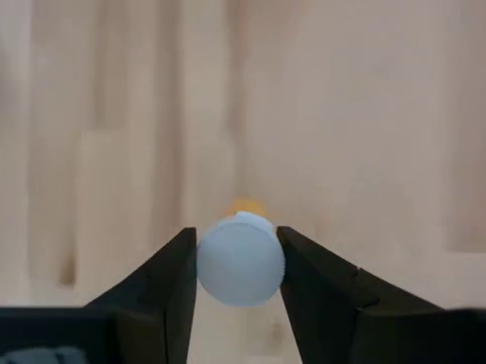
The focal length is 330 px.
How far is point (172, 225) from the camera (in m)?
0.255
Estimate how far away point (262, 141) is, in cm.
24.4
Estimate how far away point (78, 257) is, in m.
0.270
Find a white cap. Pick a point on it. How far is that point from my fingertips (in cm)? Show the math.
Where the fingertips would meet: at (234, 239), depth ~ 10.9 cm
White cap: at (240, 257), depth ~ 10.1 cm
Ahead = object depth - fingertip depth = 10.1 - 10.9 = -0.8 cm
Right of the fingertips ~ 0.1 cm
Down from the fingertips ~ 0.4 cm
Straight-line distance = sqrt(ahead**2 + right**2 + down**2) = sqrt((-0.8)**2 + 0.1**2 + 0.4**2) = 0.9 cm
